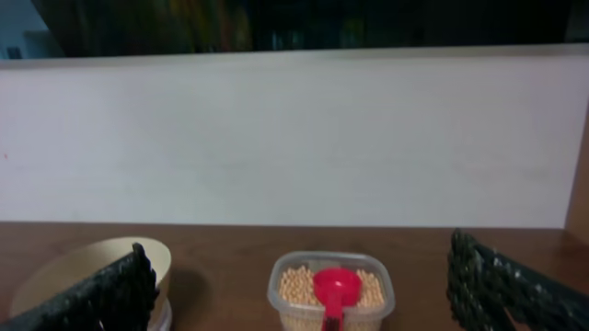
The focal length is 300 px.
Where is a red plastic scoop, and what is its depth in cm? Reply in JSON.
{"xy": [336, 281], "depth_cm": 41.6}
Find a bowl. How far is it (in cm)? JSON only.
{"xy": [76, 265], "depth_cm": 41.1}
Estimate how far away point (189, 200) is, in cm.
67.9
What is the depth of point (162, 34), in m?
0.59
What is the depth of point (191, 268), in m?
0.54
